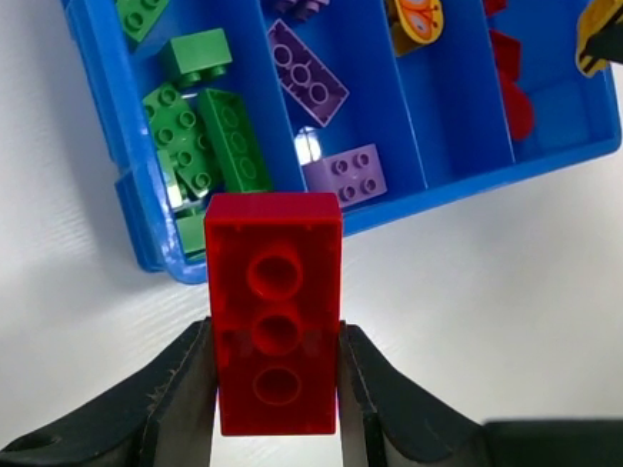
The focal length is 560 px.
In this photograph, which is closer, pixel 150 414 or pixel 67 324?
pixel 150 414

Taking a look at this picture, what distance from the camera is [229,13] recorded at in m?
0.328

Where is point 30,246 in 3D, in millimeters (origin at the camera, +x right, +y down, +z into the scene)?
(-151, 7, 296)

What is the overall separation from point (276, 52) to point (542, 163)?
187 mm

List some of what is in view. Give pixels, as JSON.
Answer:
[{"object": "blue plastic tray", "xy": [93, 82]}]

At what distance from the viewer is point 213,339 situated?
0.136 metres

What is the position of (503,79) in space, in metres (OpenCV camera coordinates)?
(0.143, -0.114, 0.425)

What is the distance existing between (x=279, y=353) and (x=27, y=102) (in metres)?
0.239

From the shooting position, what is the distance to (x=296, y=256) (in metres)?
0.131

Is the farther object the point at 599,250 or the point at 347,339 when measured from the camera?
the point at 599,250

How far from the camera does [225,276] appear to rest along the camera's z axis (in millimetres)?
132

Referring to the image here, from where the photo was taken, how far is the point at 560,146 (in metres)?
0.439

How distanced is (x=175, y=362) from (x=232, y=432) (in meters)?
0.049

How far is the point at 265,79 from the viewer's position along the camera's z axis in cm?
31.5

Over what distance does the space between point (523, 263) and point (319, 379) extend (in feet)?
1.234

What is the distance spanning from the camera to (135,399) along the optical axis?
9.0cm

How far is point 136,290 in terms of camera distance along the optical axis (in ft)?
1.055
